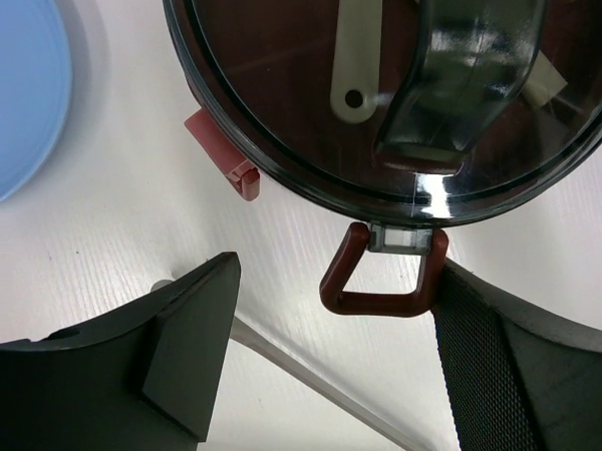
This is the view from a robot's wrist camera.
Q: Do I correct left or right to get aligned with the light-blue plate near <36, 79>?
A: left
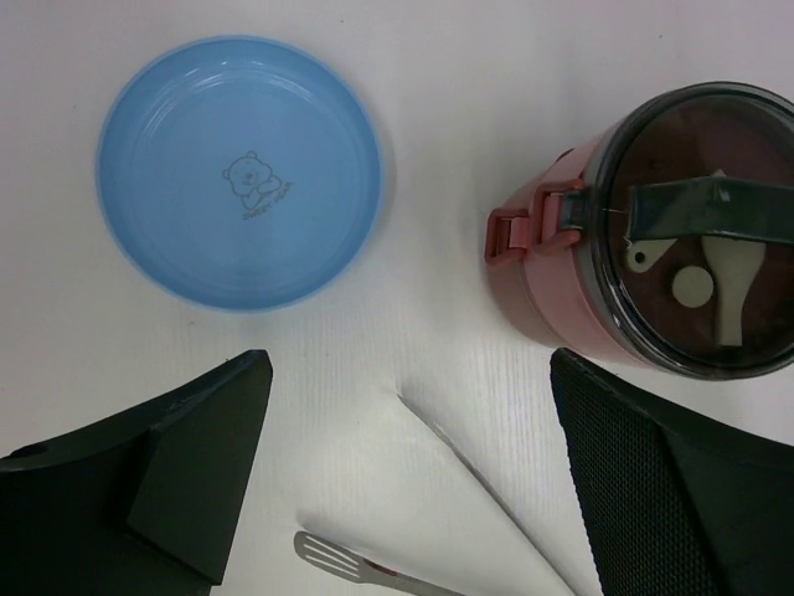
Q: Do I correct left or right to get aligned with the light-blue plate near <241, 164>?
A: left
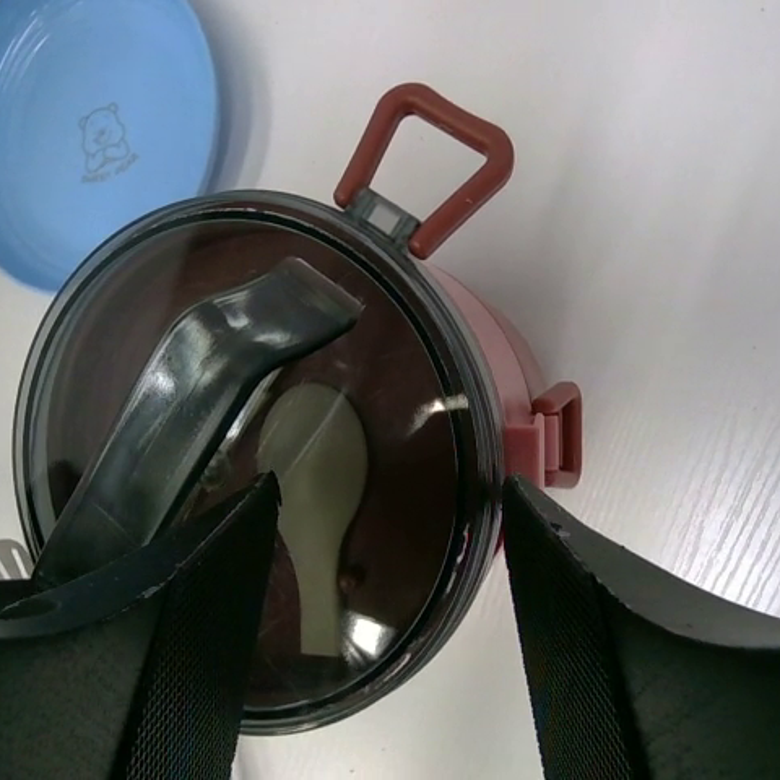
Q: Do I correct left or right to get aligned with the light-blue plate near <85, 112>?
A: left
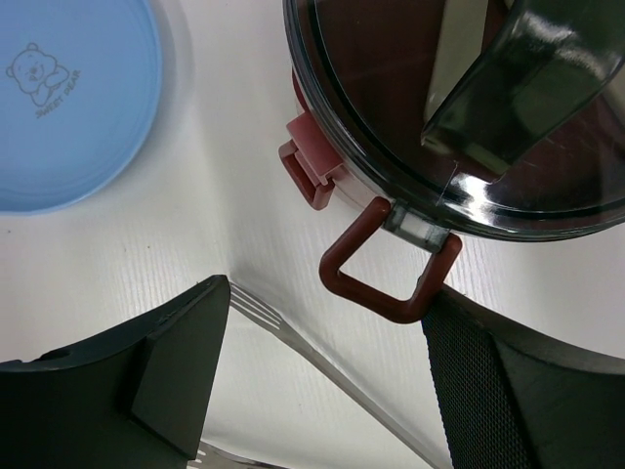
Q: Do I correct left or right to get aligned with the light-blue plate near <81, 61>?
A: left
